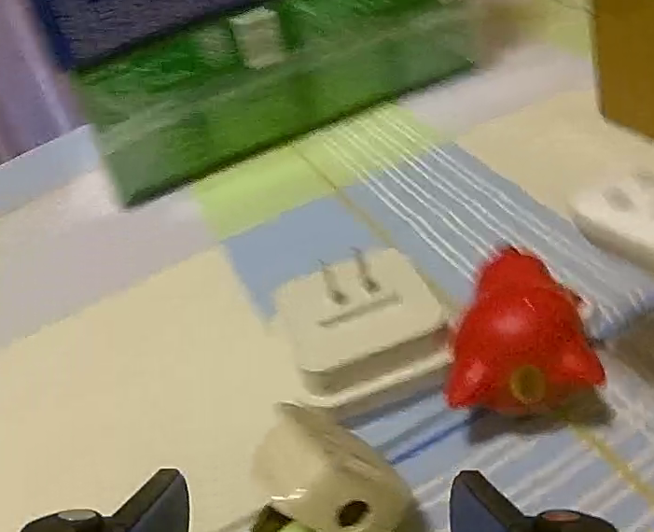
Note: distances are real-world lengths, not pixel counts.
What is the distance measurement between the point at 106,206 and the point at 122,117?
71mm

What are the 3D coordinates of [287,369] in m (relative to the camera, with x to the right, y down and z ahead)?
(-0.016, 0.041, 0.278)

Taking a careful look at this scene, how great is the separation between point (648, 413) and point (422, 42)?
0.303 meters

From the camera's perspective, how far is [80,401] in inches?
11.36

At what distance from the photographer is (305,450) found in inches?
7.36

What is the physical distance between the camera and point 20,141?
1.306 meters

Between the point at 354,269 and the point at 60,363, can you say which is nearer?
the point at 354,269

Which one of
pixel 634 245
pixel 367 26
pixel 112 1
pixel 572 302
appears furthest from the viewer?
pixel 367 26

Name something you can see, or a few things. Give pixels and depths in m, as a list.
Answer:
- flat white charger [363,329]: 0.244 m
- small grey-white plug [330,488]: 0.180 m

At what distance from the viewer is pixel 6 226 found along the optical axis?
45.2cm

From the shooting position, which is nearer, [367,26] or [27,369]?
[27,369]

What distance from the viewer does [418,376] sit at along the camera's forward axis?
23.7 centimetres

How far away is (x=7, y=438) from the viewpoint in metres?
0.280

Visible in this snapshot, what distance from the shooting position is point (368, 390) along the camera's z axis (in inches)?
9.33

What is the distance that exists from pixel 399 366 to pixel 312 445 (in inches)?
2.42

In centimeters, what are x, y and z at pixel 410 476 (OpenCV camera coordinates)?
(2.8, 6.9, 22.1)

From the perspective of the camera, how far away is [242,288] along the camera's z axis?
0.330 meters

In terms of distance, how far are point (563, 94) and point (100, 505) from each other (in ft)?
1.172
